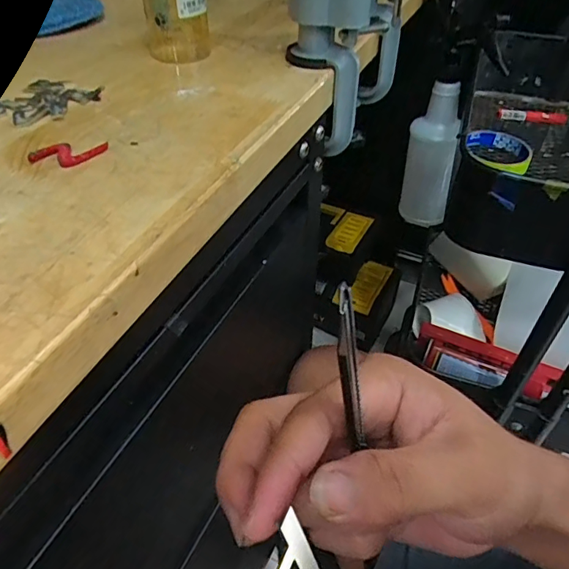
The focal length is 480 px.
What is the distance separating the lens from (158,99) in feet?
1.141

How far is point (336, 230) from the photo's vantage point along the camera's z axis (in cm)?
118.0

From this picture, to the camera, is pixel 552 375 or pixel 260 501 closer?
pixel 260 501

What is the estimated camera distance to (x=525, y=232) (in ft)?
1.409

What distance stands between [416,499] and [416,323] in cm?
60.4

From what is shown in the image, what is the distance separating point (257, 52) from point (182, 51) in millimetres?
66

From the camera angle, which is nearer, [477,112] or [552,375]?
[552,375]

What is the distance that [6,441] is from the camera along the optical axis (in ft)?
0.579

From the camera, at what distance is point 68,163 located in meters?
0.281

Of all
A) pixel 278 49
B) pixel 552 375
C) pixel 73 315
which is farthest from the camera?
pixel 552 375

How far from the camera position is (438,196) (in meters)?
0.753

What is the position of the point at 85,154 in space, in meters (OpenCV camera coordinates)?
(-0.118, -0.077, 0.285)

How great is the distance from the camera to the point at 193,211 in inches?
9.92

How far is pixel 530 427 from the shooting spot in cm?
57.5

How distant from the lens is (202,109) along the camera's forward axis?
1.109 ft

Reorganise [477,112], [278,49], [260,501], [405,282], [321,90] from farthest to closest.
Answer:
[405,282] > [477,112] > [278,49] > [321,90] > [260,501]

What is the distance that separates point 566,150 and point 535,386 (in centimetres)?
30.3

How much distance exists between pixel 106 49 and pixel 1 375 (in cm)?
35.1

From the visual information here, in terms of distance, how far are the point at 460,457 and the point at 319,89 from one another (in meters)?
0.290

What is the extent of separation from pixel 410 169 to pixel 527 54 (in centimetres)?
21.6

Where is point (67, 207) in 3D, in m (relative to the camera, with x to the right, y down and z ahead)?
(-0.114, -0.041, 0.252)

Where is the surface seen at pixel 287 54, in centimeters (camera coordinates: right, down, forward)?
(0.3, -19.1, 39.9)

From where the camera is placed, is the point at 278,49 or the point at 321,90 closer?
the point at 321,90
